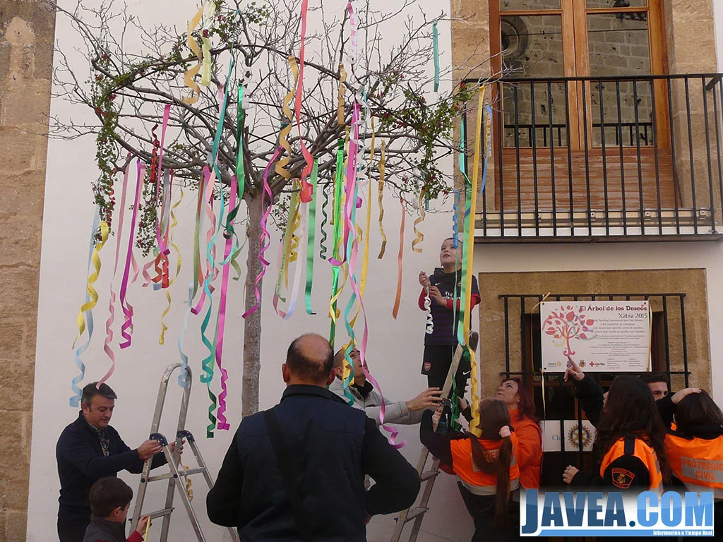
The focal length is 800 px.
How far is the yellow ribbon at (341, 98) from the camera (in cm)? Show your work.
Edges: (342, 63), (340, 125)
Real size ~ 30.8 cm
Size in the image = sqrt((342 - 340)**2 + (125 - 63)**2) = 62 px
Depth = focal length * real size / size in the image = 800 * 30.8 / 62 = 397.4 cm
